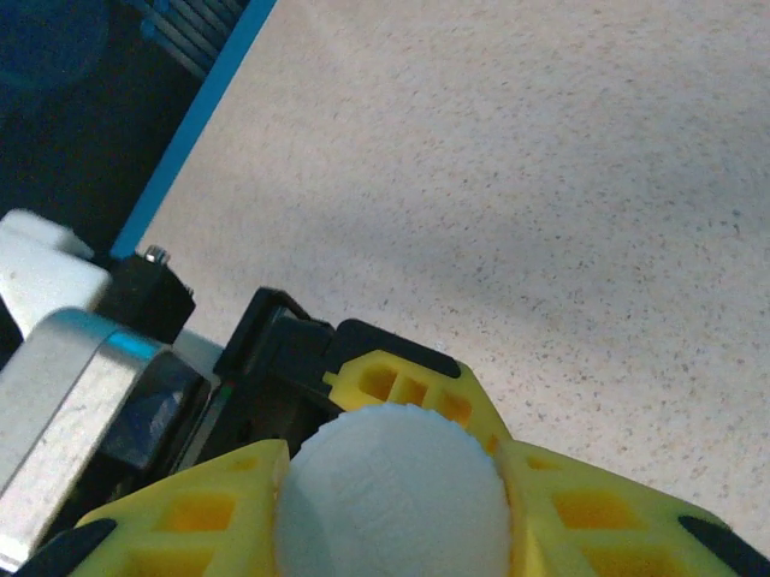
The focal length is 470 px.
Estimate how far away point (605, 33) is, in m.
0.384
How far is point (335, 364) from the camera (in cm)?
13.5
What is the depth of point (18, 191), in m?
0.568
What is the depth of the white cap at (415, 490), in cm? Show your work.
Real size ≈ 3.4 cm
Edges: (280, 490), (504, 490)
Size in pixels = 504 − 280 = 224 px
Depth = focal length × real size ÷ size in pixels = 470 × 3.4 ÷ 224 = 7.1 cm
